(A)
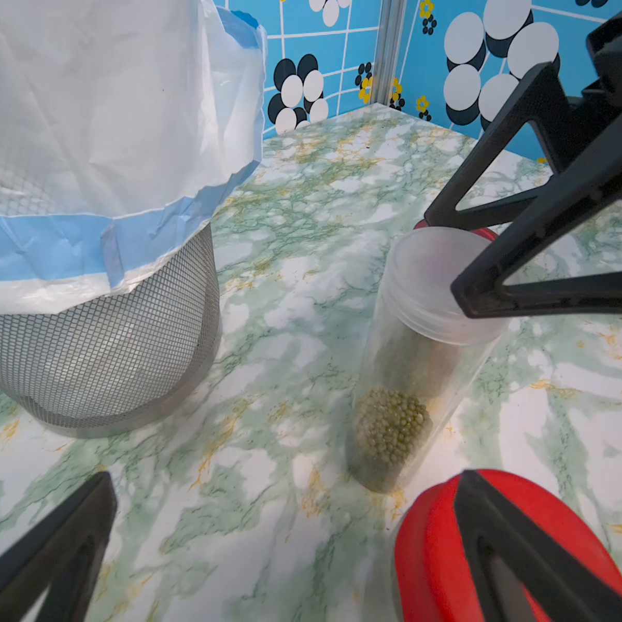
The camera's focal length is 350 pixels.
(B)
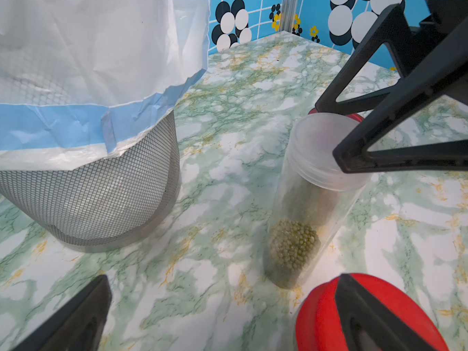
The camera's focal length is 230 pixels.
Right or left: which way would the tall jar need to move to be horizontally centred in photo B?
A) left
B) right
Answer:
A) left
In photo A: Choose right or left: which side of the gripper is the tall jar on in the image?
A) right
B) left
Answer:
A) right
